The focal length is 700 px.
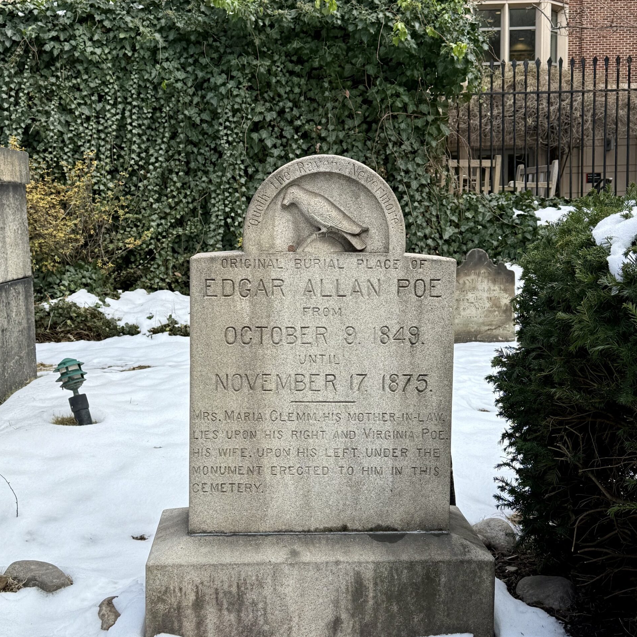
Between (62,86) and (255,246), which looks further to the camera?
(62,86)

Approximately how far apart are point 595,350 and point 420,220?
7.31 m

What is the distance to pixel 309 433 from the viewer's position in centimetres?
294

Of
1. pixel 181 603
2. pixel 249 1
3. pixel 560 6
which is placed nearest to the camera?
pixel 181 603

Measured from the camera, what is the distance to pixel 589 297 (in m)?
2.49

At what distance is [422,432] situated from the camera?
296 cm

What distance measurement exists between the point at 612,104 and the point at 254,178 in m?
8.11

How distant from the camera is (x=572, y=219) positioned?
3305mm

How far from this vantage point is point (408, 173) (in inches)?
377

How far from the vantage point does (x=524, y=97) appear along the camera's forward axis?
35.5 ft

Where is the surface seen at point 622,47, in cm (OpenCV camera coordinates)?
(743, -662, 1705)

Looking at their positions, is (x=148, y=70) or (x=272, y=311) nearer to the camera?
(x=272, y=311)

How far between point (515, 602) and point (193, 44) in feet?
27.4

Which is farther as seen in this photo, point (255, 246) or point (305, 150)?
point (305, 150)

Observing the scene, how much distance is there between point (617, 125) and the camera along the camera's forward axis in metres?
10.9

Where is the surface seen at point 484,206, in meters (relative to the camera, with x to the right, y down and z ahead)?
(2.37, -1.60, 9.98)

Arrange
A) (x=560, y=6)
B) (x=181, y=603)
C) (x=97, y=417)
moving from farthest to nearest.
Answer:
(x=560, y=6)
(x=97, y=417)
(x=181, y=603)

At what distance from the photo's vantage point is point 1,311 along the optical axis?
19.3ft

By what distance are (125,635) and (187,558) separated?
391 millimetres

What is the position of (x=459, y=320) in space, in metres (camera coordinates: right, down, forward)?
(1.71, 0.03, 8.48)

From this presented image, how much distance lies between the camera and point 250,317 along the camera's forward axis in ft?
9.46

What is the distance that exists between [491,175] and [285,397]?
9117 millimetres

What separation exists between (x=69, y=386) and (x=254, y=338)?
2.64 m
